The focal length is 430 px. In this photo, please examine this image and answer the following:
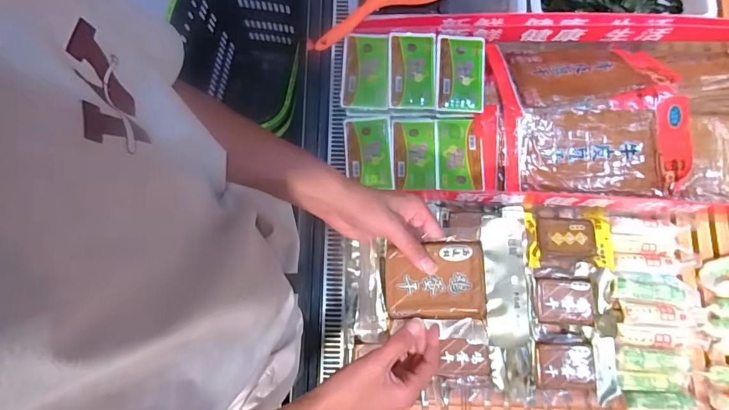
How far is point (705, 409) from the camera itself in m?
0.76

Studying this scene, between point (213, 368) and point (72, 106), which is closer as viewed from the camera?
point (72, 106)

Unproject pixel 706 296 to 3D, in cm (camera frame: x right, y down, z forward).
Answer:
(64.2, 17.2, 81.6)

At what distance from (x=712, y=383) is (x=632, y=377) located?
145 millimetres

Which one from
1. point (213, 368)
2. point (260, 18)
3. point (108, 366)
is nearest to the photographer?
point (108, 366)

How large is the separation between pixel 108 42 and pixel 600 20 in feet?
2.68

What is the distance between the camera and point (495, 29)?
79.8cm

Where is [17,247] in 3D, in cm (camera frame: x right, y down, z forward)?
(-13.8, 1.7, 17.3)

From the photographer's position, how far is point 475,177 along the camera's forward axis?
31.55 inches

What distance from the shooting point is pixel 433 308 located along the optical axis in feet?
1.45

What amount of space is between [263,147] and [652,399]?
2.603ft

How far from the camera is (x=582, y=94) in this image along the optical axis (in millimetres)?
780

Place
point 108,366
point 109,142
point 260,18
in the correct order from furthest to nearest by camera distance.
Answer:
point 260,18 → point 109,142 → point 108,366

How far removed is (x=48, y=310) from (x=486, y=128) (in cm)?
74.8

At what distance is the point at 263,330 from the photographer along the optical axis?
0.38 m

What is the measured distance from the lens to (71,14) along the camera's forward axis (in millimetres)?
237

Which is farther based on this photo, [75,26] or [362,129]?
[362,129]

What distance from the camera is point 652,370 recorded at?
0.77 metres

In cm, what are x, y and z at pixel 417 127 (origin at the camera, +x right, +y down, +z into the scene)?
(10.0, -14.7, 82.1)

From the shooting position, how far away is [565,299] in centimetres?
77.6

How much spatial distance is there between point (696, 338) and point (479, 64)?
618mm

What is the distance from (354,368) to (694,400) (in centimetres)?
70.7
